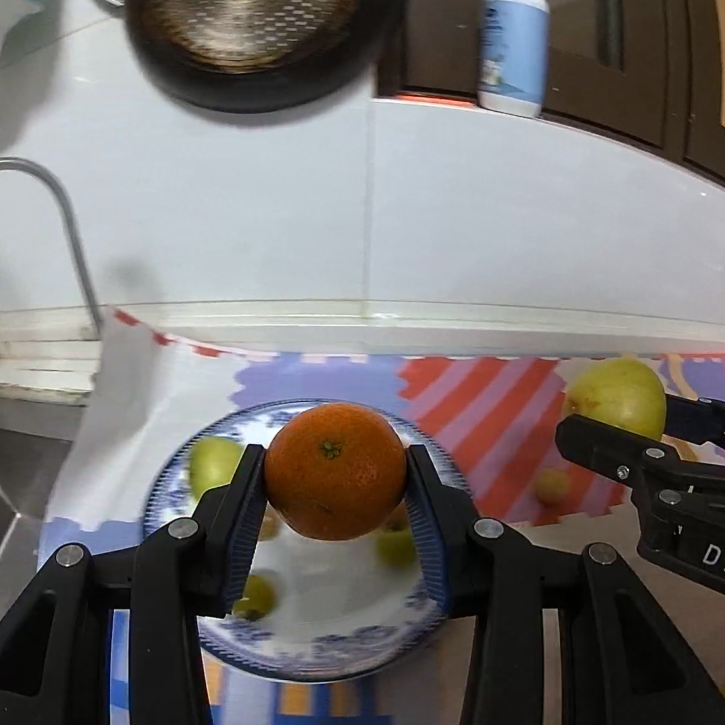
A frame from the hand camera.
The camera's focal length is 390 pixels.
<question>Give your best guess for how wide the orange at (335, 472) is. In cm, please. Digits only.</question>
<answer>3.9</answer>
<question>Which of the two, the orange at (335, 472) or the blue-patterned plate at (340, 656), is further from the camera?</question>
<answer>blue-patterned plate</answer>
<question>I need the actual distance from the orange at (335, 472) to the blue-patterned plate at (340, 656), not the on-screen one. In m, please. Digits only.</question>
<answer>0.141</answer>
